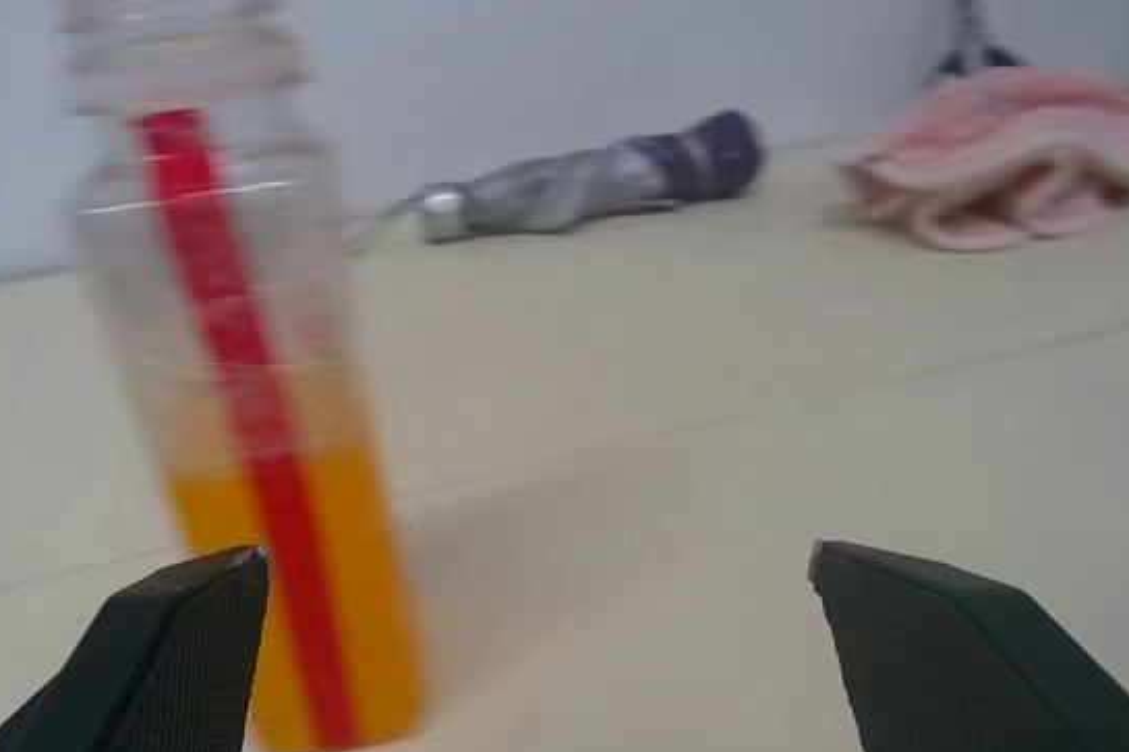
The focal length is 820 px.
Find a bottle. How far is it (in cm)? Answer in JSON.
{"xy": [210, 239], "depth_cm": 14.2}
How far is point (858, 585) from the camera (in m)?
0.09
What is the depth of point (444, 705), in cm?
20.6
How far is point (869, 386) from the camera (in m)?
0.32
